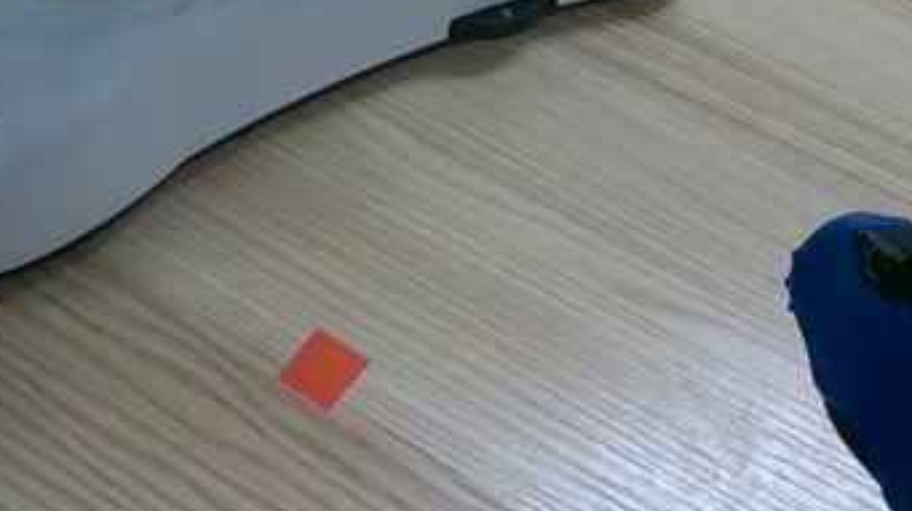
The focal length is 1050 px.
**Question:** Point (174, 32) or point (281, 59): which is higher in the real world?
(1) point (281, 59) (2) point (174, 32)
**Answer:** (2) point (174, 32)

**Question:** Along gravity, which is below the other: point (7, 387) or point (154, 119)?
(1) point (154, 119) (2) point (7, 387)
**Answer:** (2) point (7, 387)

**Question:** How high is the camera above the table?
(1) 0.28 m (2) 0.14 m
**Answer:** (1) 0.28 m

